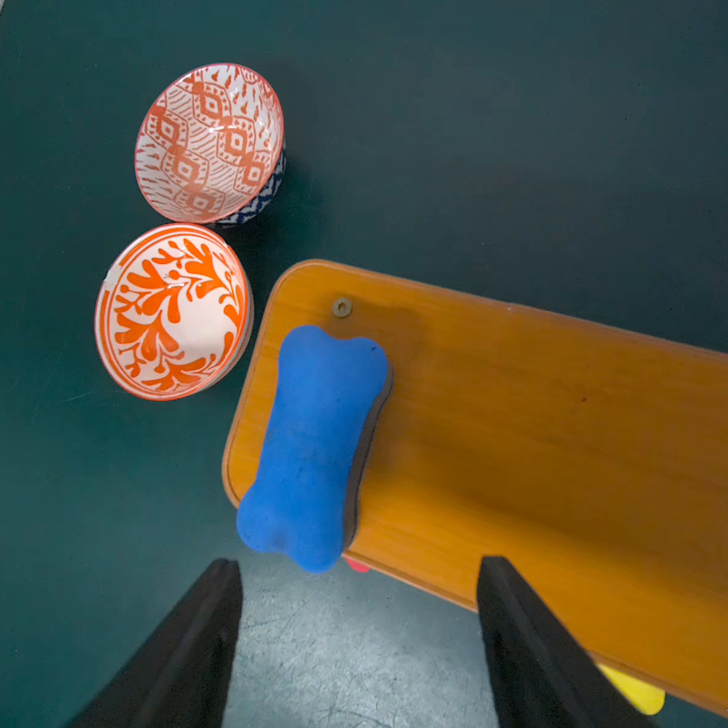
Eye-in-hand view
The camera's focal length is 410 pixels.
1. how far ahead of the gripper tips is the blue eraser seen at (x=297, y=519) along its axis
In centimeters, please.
Still 3.1 cm.
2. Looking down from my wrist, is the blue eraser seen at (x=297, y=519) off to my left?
yes
